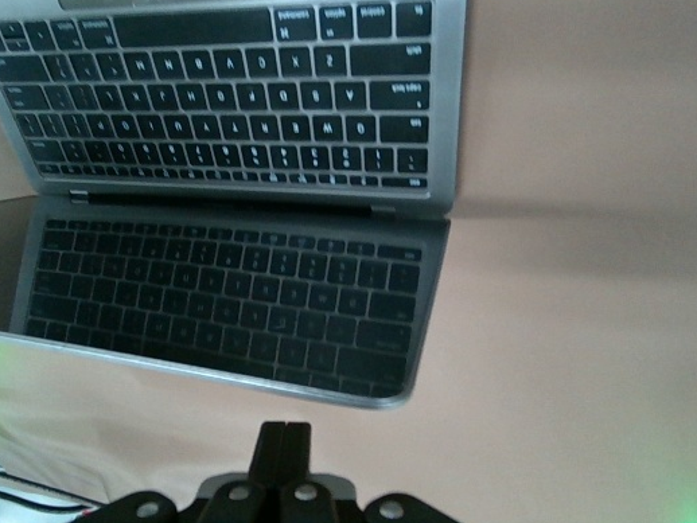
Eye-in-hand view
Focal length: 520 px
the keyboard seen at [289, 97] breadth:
10.2 centimeters
